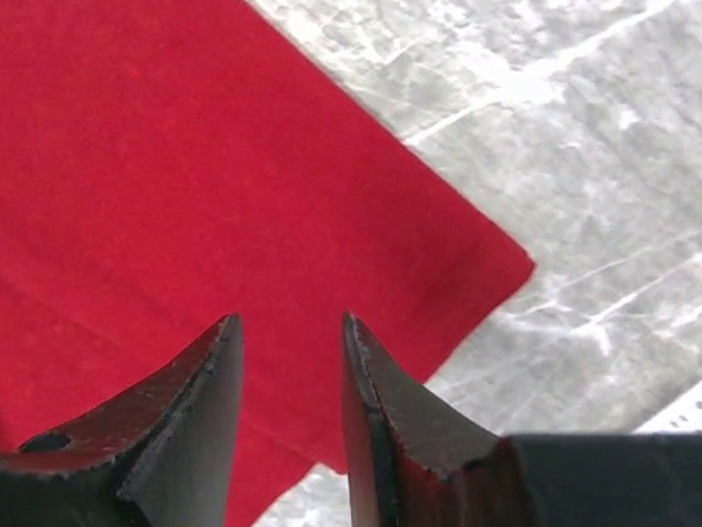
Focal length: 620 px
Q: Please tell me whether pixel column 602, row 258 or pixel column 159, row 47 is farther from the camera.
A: The farther one is pixel column 602, row 258.
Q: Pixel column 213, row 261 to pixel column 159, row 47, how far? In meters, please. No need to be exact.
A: Roughly 0.08m.
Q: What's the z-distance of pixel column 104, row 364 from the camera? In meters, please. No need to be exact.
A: Estimated at 0.25m.
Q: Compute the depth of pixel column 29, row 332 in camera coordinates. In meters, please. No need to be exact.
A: It's about 0.24m away.
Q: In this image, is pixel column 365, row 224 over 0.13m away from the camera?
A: Yep.
